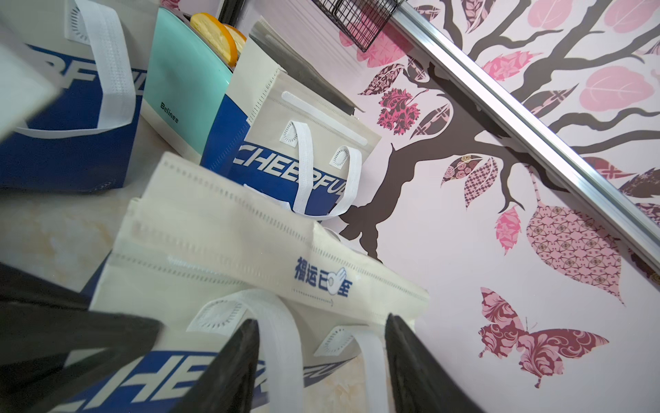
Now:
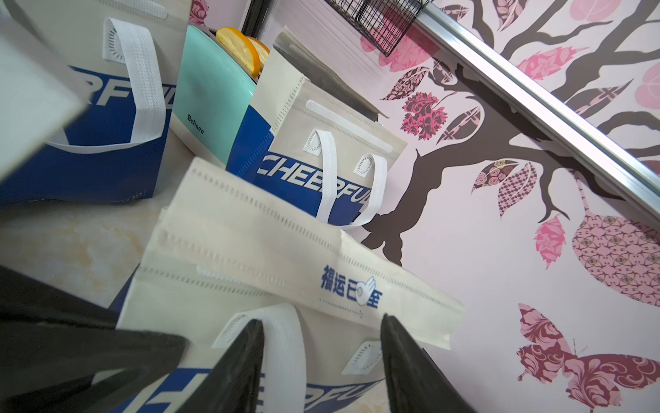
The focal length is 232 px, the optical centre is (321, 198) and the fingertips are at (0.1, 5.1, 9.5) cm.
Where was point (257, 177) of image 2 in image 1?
[233, 167]
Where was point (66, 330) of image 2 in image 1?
[38, 310]
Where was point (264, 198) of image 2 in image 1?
[239, 192]
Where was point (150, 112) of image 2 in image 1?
[118, 97]
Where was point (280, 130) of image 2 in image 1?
[256, 121]
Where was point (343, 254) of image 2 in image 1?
[315, 246]
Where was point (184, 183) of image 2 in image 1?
[155, 175]
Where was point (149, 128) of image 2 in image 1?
[118, 114]
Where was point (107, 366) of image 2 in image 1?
[81, 345]
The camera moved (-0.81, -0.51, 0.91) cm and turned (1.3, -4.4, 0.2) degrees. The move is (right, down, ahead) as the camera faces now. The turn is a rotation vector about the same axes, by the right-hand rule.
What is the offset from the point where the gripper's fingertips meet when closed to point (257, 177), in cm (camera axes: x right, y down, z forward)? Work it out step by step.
In image 1: (233, 167)
Lens distortion: small
Without the rotation = (233, 167) rotated by (-1.3, 4.4, -0.2) degrees = (253, 173)
Shift in x = 253 − 257 = -4 px, too small to triangulate
Depth ≈ 28.1 cm
Right of the camera ≈ -7.7 cm
Down from the camera ≈ -2.4 cm
Offset = (right, down, depth) − fingertips = (-7.7, -2.4, 28.1) − (0.1, 5.1, 9.5) = (-7.8, -7.5, 18.6) cm
Between the fingers? no
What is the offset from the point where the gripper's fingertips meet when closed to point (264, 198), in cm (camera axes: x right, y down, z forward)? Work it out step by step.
In image 1: (239, 192)
Lens distortion: small
Without the rotation = (239, 192) rotated by (-1.3, 4.4, -0.2) degrees = (259, 198)
Shift in x = 259 − 264 = -5 px, too small to triangulate
Depth ≈ 9.3 cm
Right of the camera = (x − centre x) × depth / focal length = (264 − 321) × 9.3 / 232 = -2.3 cm
Down from the camera = (y − centre y) × depth / focal length = (198 − 198) × 9.3 / 232 = 0.0 cm
Offset = (right, down, depth) − fingertips = (-2.3, 0.0, 9.3) − (0.1, 5.1, 9.5) = (-2.4, -5.1, -0.2) cm
Between the fingers? no
